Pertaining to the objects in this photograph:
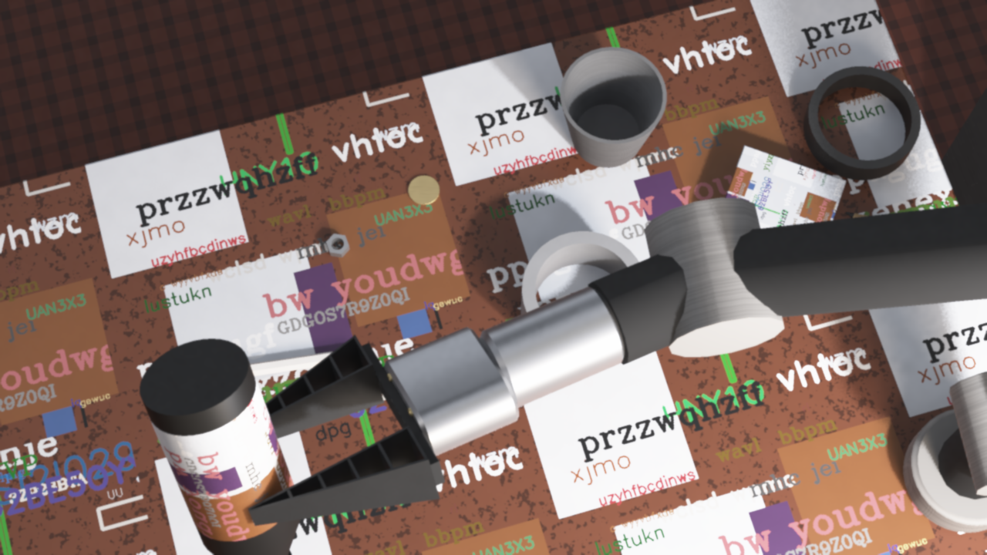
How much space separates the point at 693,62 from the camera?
147.9cm

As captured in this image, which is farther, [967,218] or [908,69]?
[908,69]

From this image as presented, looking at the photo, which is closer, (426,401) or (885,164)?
(426,401)

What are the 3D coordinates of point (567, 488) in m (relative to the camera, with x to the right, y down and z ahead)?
(0.057, 0.161, 1.359)

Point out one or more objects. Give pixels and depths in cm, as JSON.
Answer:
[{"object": "cup", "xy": [611, 104], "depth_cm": 146.1}, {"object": "nut", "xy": [335, 240], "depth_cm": 142.0}]

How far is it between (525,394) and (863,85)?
0.585 meters

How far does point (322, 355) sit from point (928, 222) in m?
0.558

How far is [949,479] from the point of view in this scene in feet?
4.312

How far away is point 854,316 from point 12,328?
2.175 ft

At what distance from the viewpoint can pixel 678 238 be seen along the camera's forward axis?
1033mm

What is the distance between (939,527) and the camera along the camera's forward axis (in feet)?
4.432

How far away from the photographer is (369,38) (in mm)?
2257

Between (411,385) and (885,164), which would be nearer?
(411,385)

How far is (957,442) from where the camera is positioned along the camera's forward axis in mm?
1279

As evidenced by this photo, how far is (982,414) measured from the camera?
3.981 feet

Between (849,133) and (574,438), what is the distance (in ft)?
1.128

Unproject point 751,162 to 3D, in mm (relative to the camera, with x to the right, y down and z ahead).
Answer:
(206, -92, 1421)

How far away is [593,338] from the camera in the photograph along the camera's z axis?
3.325 feet
